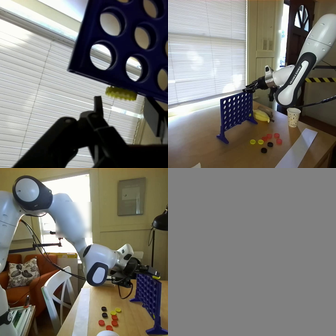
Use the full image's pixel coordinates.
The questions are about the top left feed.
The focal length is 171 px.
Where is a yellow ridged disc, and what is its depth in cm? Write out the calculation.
Pixel: (121, 93)
Endpoints: (105, 90), (136, 97)
Span in the image = sqrt((136 - 105)^2 + (97 - 90)^2) = 32 px
Physical span ≈ 2.9 cm
Depth = focal length * physical span / span in the image = 171 * 2.9 / 32 = 15.5 cm
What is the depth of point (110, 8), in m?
0.153
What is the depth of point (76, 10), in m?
0.568
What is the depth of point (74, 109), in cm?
68.6
